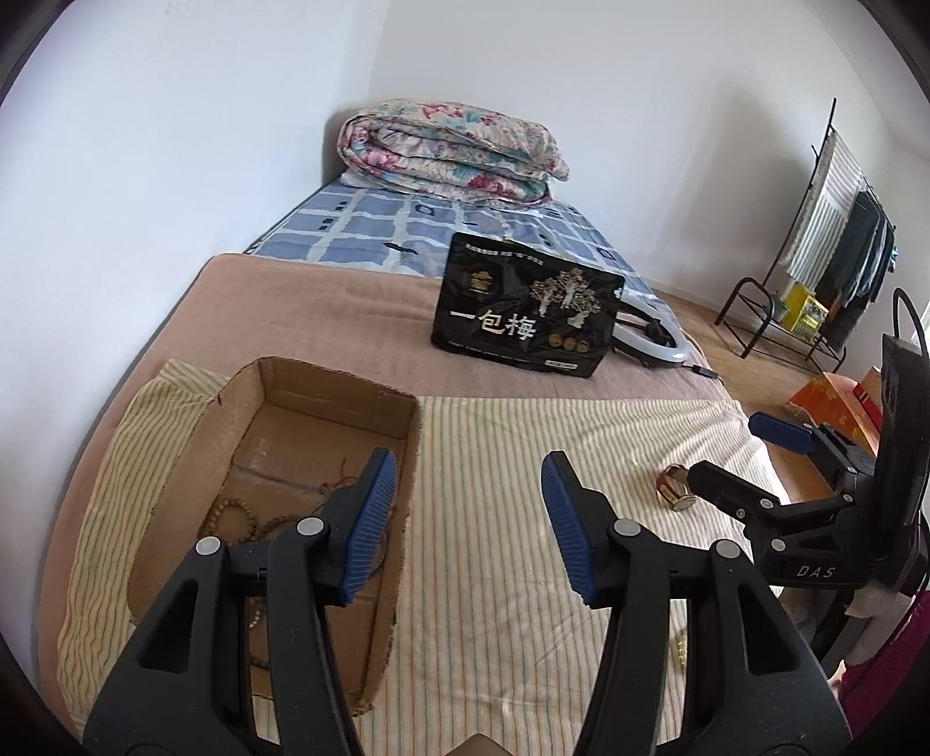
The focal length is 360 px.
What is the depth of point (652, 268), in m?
1.789
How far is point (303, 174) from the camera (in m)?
0.806
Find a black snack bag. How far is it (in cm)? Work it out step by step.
Pixel: (518, 305)
Edge pixels: (514, 365), (540, 251)
Size in the image = √((540 - 514)² + (365 - 251)²) = 117 px
True size ≈ 15.0 cm
Depth = focal length · true size / size in the image = 360 · 15.0 / 117 = 46.2 cm
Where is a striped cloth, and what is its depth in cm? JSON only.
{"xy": [495, 652], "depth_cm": 20.9}
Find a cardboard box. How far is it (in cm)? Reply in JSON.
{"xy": [289, 426], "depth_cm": 30.9}
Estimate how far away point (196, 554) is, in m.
0.058
